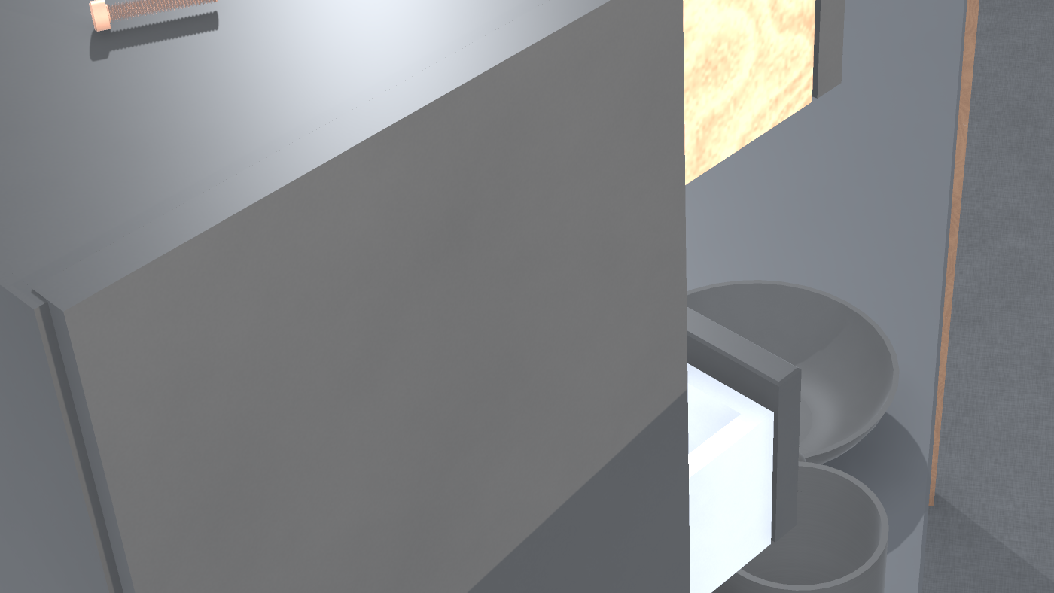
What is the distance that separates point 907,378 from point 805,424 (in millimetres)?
70

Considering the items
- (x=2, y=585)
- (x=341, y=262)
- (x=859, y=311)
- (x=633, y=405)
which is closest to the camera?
(x=341, y=262)

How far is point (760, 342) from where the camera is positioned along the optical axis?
44.13 inches

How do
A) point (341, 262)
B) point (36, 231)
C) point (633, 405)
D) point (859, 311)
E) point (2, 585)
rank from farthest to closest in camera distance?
point (859, 311) > point (633, 405) > point (2, 585) > point (341, 262) > point (36, 231)

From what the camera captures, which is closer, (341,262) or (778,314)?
(341,262)

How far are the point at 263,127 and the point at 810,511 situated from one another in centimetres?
51.4

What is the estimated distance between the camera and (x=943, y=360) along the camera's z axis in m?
1.82

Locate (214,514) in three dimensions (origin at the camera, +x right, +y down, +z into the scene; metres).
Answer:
(-0.075, 0.052, 0.487)

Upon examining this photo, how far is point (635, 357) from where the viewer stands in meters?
0.59

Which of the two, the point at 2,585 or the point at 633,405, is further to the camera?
the point at 633,405

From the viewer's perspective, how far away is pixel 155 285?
0.44 meters

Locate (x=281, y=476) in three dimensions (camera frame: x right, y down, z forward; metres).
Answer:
(-0.060, 0.044, 0.500)

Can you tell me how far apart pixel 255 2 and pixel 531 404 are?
0.13 metres

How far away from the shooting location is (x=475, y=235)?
515 mm

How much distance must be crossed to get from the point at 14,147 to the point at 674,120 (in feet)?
0.59

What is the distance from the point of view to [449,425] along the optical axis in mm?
540

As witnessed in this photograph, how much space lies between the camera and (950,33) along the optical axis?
1.39 metres

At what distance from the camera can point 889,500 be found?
1.04 meters

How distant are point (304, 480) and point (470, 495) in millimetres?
68

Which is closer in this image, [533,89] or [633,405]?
[533,89]

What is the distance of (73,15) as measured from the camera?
52.5cm

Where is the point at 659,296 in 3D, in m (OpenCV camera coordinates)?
(0.038, 0.000, 0.587)

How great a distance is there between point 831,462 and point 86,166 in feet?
2.16
